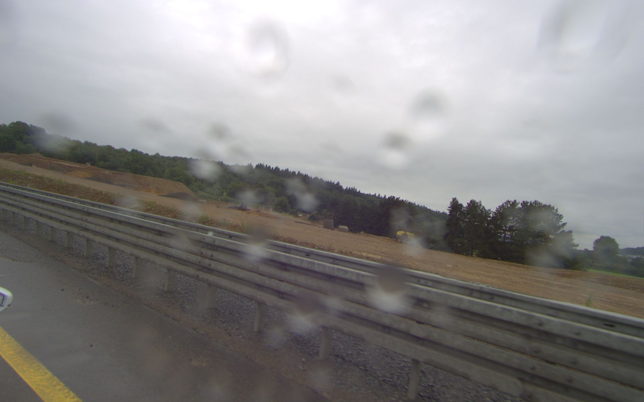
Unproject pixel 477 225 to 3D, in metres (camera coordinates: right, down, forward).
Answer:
(35.77, 3.60, 76.83)

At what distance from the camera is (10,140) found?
23795 mm

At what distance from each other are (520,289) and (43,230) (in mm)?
13561

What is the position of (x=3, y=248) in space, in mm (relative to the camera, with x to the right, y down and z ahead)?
(-6222, 711, 6427)

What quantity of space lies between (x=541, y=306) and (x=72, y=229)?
34.5 feet

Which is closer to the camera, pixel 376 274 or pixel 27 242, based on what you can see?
pixel 27 242

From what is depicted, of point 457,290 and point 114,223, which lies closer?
point 114,223

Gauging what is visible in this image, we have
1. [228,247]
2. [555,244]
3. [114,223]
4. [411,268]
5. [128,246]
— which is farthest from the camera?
[555,244]

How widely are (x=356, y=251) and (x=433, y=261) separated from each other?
3576 mm

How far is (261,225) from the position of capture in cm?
1762

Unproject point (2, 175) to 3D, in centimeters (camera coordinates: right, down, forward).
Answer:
(-3200, -328, 3301)

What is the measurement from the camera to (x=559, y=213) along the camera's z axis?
65.5 meters

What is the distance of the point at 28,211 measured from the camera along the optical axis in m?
8.91

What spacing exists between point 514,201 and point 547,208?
8.63 m

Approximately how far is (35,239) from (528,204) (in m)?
80.3

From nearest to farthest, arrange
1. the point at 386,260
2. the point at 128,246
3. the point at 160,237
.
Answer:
the point at 160,237, the point at 128,246, the point at 386,260

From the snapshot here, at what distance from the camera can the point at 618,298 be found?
36.8 feet

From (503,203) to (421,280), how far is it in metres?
77.0

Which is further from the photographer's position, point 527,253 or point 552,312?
point 527,253

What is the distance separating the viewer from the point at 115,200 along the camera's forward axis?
22.1 metres

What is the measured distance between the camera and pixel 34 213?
8604mm

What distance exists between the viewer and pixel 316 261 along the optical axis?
11.3 m

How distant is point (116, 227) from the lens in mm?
6042
